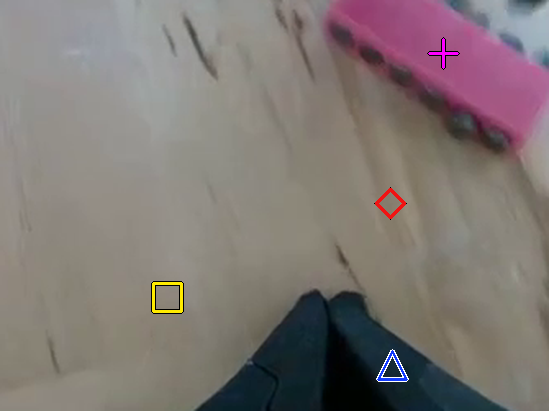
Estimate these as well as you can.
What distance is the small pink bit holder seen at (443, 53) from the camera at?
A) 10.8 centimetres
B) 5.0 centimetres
A) 10.8 centimetres
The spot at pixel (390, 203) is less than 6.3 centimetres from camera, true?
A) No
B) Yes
A) No
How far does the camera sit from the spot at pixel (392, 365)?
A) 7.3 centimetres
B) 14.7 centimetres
A) 7.3 centimetres
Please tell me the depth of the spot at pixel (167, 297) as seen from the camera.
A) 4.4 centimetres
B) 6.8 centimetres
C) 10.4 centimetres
C) 10.4 centimetres
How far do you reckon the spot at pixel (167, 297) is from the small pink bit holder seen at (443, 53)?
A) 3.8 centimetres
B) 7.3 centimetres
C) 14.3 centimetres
B) 7.3 centimetres
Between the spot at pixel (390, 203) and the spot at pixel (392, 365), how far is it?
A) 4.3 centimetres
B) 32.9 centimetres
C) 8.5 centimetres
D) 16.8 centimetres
A) 4.3 centimetres
